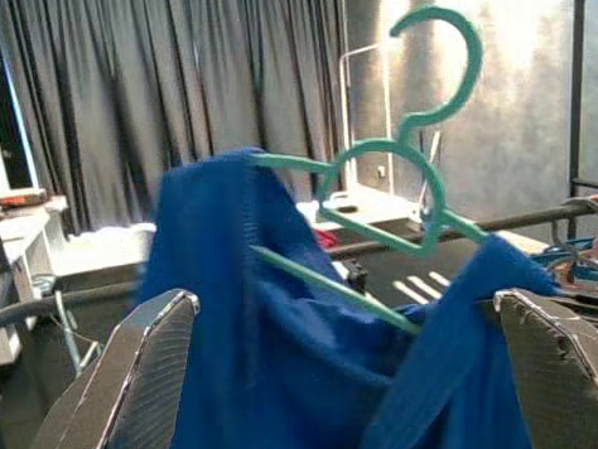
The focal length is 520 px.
Prompt: Looking at this photo, is the spot at (x=544, y=395) or the spot at (x=73, y=438) farther from where the picture was taken?
Response: spot at (x=544, y=395)

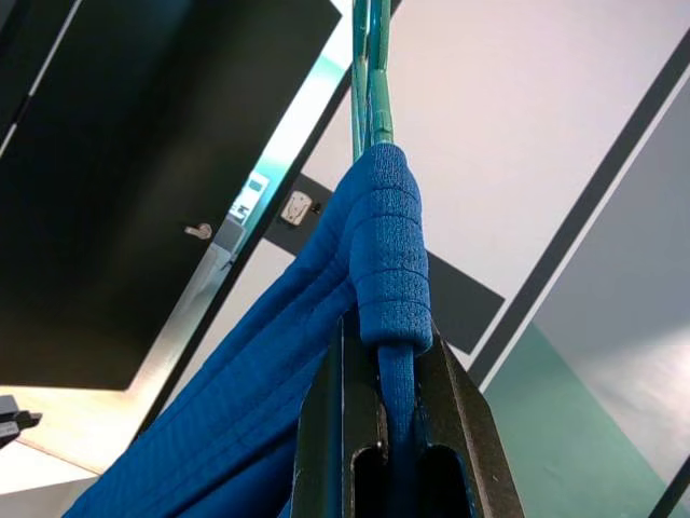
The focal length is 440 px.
Prompt: Looking at this photo, is the spot at (x=126, y=477) or the spot at (x=372, y=313) farther from where the picture was taken?
Response: spot at (x=126, y=477)

